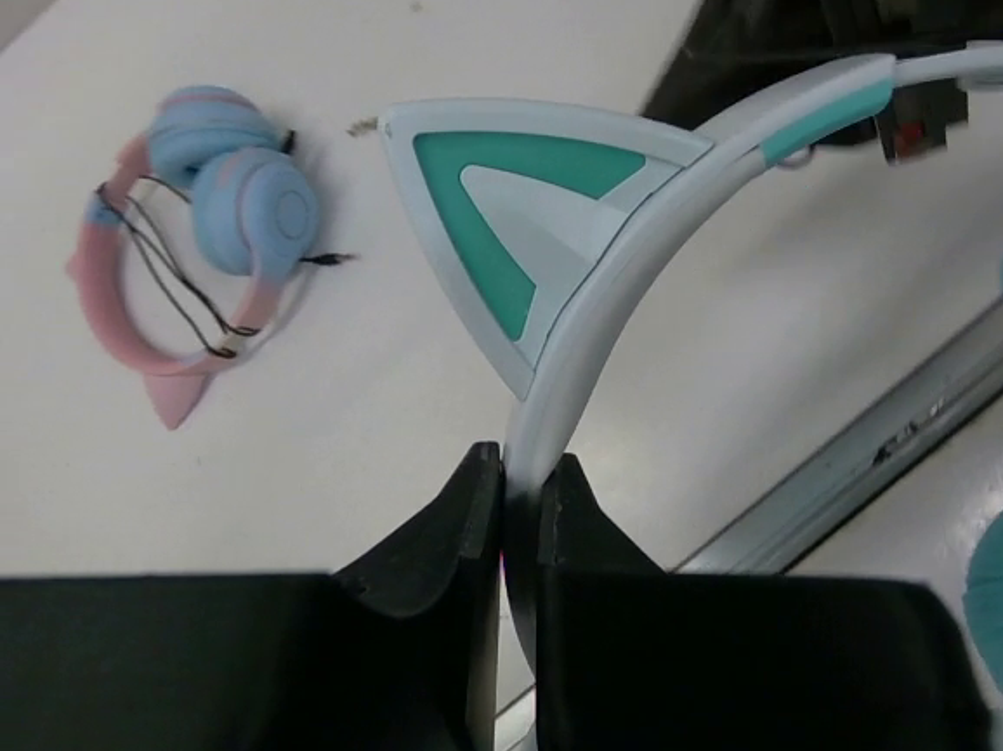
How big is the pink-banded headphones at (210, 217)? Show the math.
True span ≈ 20.2 cm
Opposite edges: (103, 344), (280, 135)
Apparent span = √((280 − 103)² + (344 − 135)²) = 274 px
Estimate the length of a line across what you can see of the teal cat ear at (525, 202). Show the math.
True span ≈ 4.1 cm
Opposite edges: (396, 106), (599, 258)
Apparent span = √((599 − 396)² + (258 − 106)²) = 254 px
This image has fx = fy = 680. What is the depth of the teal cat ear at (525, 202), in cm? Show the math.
Distance = focal length × true span ÷ apparent span = 680 × 4.1 ÷ 254 = 11.0 cm
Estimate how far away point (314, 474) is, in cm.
47.7
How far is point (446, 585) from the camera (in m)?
0.074
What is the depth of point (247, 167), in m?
0.440
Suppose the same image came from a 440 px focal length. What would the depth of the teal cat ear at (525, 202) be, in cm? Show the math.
Distance = focal length × true span ÷ apparent span = 440 × 4.1 ÷ 254 = 7.1 cm
